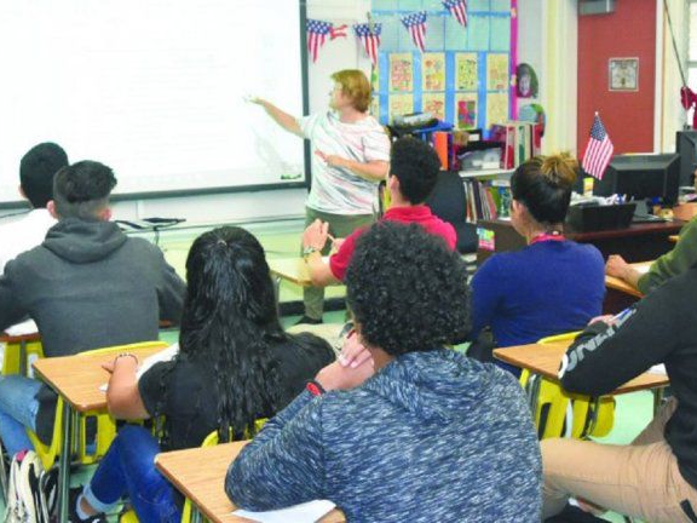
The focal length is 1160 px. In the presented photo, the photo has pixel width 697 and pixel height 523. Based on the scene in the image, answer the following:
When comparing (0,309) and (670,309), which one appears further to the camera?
(0,309)

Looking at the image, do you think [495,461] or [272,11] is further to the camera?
[272,11]

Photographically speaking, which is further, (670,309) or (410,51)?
(410,51)

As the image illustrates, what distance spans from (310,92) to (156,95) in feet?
3.07

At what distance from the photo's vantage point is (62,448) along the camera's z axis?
10.5 feet

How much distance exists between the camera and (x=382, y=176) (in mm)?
6147

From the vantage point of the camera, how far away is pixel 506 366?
3559mm

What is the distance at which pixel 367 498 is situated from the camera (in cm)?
187

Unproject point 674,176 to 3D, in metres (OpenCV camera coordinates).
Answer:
(1.68, -0.44, 5.96)

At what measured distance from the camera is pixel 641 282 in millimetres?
4295

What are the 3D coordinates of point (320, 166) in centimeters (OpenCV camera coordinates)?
(-15, -51, 628)

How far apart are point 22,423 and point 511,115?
4979mm

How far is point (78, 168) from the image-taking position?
3679mm

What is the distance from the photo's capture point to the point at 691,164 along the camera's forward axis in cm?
621

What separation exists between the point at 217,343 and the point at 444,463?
0.87 meters

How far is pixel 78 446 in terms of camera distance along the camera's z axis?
3.53 metres

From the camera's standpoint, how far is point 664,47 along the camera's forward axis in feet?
24.9

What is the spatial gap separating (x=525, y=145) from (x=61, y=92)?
118 inches

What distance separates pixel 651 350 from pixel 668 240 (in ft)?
10.9

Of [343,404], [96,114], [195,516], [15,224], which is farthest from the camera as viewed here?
[96,114]

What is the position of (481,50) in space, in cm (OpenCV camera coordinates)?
(88, -140, 767)

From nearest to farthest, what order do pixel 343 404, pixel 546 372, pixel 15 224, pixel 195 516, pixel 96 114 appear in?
pixel 343 404
pixel 195 516
pixel 546 372
pixel 15 224
pixel 96 114

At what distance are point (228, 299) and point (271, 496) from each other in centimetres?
70
